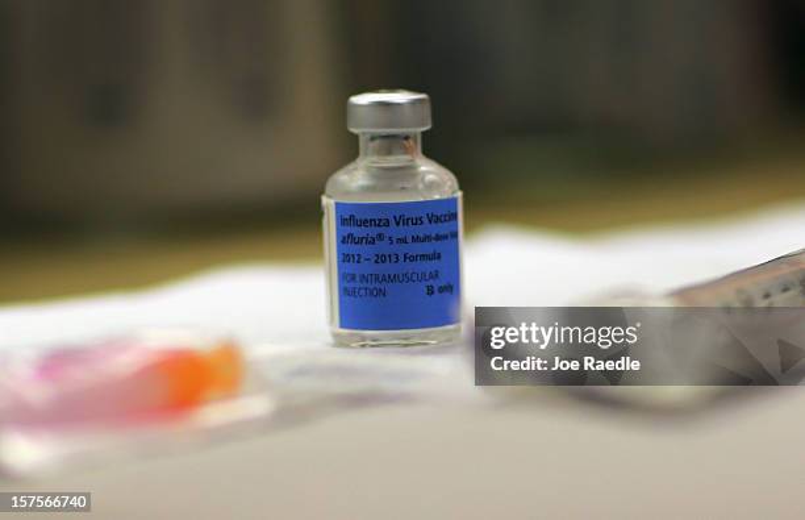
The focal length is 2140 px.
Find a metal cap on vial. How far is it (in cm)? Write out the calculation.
Pixel: (388, 112)
Edge pixels: (347, 113), (429, 111)
Size in the image = √((429 − 347)² + (113 − 111)²) = 82 px
Real size ≈ 1.3 cm
Distance = focal length × real size / size in the image = 2140 × 1.3 / 82 = 33.9 cm
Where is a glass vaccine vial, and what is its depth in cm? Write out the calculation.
Pixel: (391, 231)
Edge pixels: (388, 91), (396, 344)
Size in the image = √((396 − 388)² + (344 − 91)²) = 253 px
Real size ≈ 4.1 cm
Distance = focal length × real size / size in the image = 2140 × 4.1 / 253 = 34.7 cm
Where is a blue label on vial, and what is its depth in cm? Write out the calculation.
Pixel: (397, 265)
Edge pixels: (383, 329), (413, 202)
Size in the image = √((413 − 383)² + (329 − 202)²) = 130 px
Real size ≈ 2.1 cm
Distance = focal length × real size / size in the image = 2140 × 2.1 / 130 = 34.6 cm
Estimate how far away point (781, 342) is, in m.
0.33
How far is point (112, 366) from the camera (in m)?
0.33
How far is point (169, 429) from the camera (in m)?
0.32
